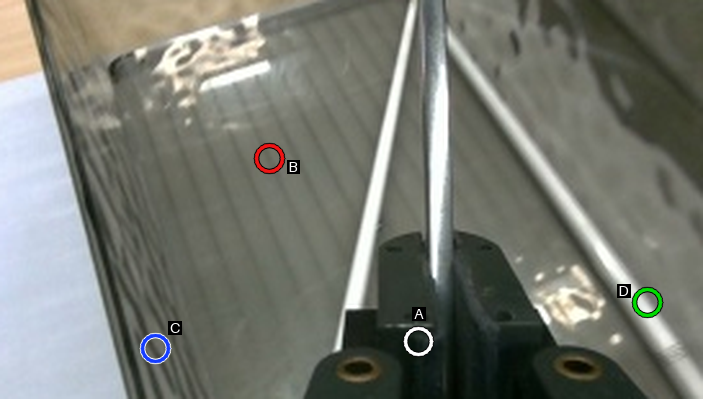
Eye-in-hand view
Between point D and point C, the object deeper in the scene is point D.
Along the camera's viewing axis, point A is 76 mm out.
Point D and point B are 152 mm apart.
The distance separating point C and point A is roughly 81 mm.
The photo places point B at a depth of 229 mm.
